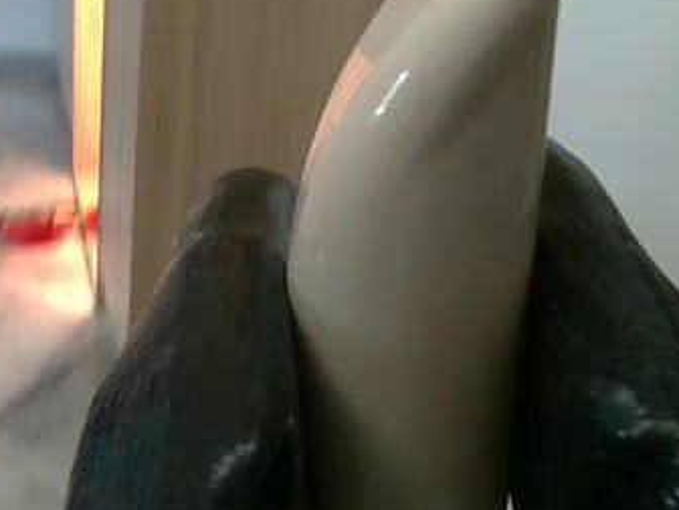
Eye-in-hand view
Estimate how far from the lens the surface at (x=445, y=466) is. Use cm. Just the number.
7.0

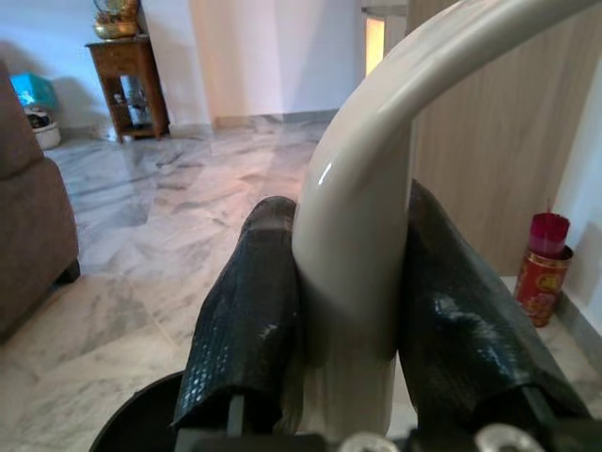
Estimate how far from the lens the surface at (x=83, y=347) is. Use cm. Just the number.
104.8

